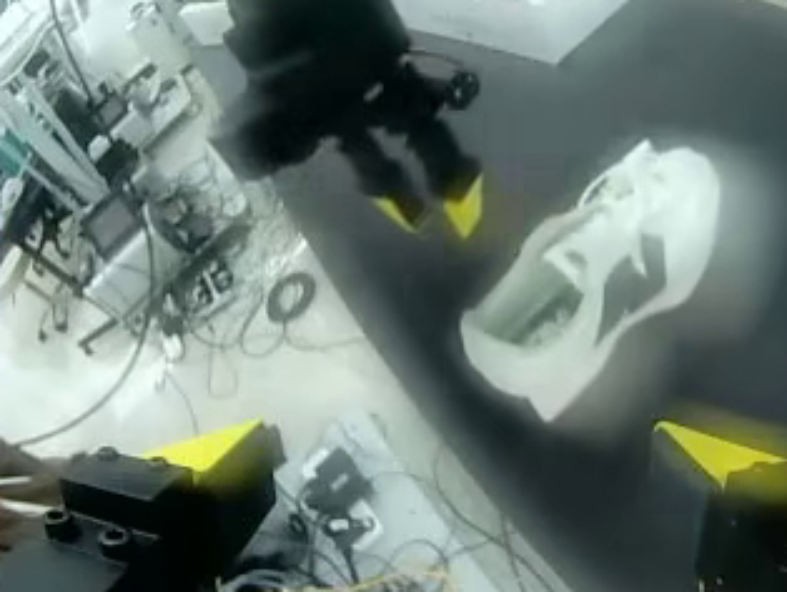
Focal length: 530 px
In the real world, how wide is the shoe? 0.119 m
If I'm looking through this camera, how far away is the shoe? 0.391 m
